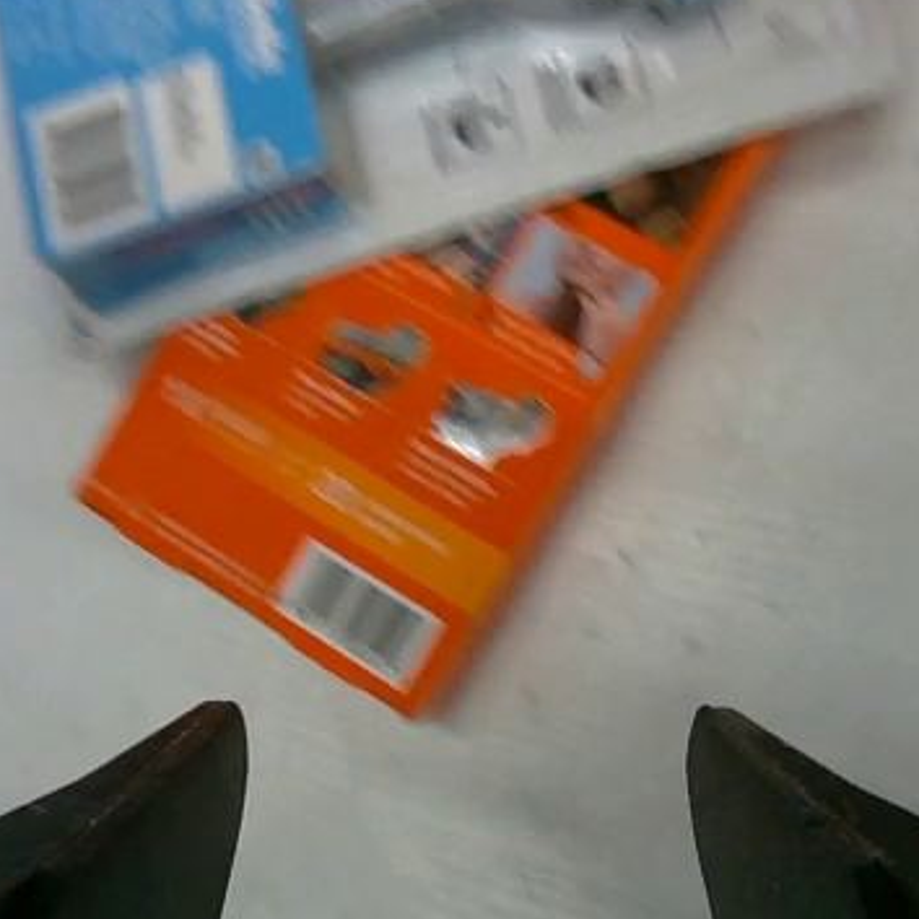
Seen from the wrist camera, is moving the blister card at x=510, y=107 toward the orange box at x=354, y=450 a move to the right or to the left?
left
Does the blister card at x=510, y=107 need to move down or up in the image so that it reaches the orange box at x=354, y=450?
down
